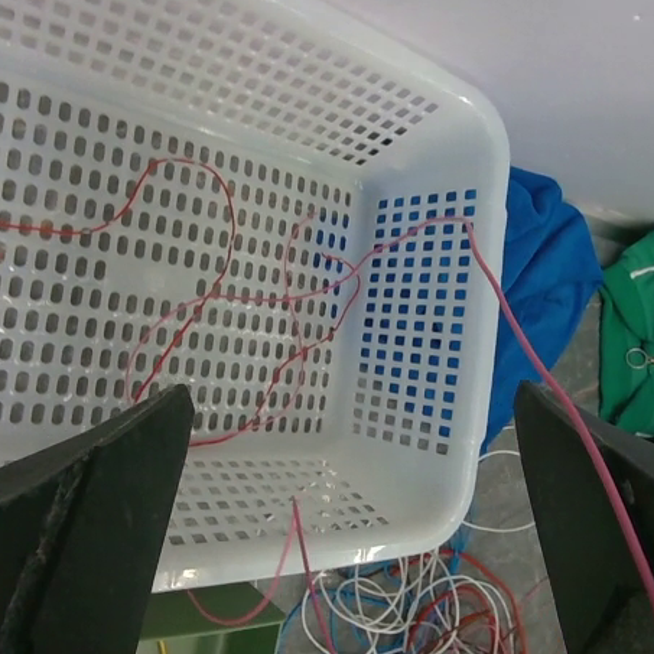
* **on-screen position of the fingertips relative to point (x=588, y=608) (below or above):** above
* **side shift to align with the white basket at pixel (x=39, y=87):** 6.3 inches left
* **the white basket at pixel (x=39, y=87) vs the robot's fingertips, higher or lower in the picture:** higher
